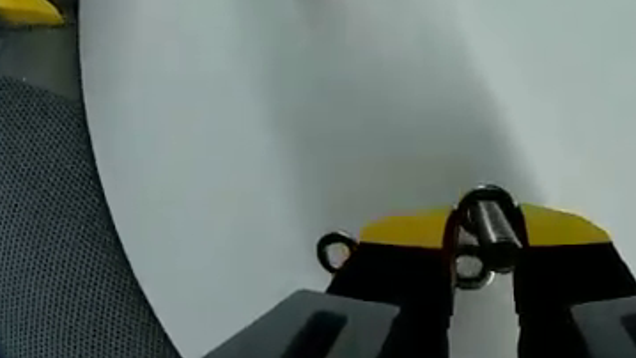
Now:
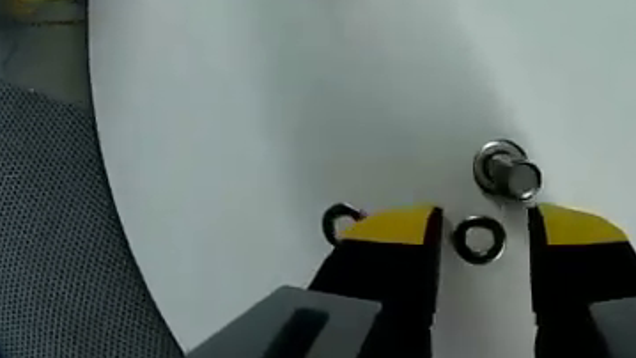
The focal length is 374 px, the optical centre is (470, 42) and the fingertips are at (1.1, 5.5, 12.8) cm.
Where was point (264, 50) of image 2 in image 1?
[256, 74]
